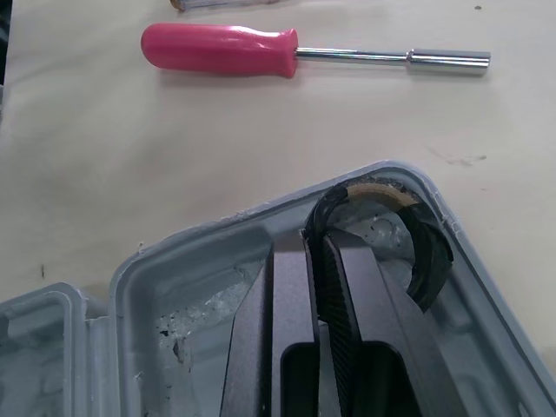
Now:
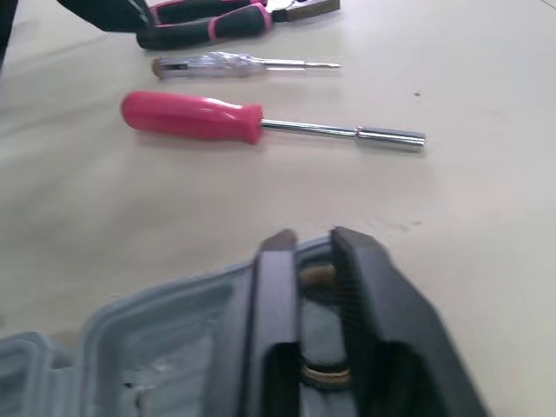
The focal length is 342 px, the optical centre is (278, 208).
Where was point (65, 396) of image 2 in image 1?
[101, 344]
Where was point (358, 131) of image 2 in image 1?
[410, 55]
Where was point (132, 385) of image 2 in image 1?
[168, 332]
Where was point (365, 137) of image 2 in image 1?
[418, 62]
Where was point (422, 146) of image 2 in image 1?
[486, 68]
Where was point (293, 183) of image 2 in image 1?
[332, 118]
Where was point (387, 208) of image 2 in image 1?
[443, 143]
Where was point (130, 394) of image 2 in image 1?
[168, 342]
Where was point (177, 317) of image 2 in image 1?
[212, 264]
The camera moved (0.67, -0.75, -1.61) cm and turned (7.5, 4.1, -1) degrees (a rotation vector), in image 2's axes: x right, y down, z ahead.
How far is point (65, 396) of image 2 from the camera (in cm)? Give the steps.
Match in image 1: (101, 344)
Lens distortion: small
With the camera's turn undone = (101, 344) rotated by (-7.5, -4.1, 1) degrees = (53, 403)
Parallax in x = 53 - 65 = -12 px
Pixels from centre = 53 - 278 = -225 px
Depth = (focal length * move right - pixels from centre * move ahead) / parallax = (342 * 0.67 - (-225) * (-1.61)) / (-12) = (229.14 - 362.25) / (-12) = -133.11 / (-12) = 11.1 cm
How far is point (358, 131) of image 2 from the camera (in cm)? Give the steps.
Match in image 1: (410, 55)
Lens distortion: small
With the camera's turn undone = (410, 55) rotated by (-7.5, -4.1, 1) degrees = (379, 111)
Parallax in x = 379 - 358 = 21 px
Pixels from centre = 379 - 278 = 101 px
Depth = (focal length * move right - pixels from centre * move ahead) / parallax = (342 * 0.67 - 101 * (-1.61)) / 21 = (229.14 - (-162.61)) / 21 = 391.75 / 21 = 18.7 cm
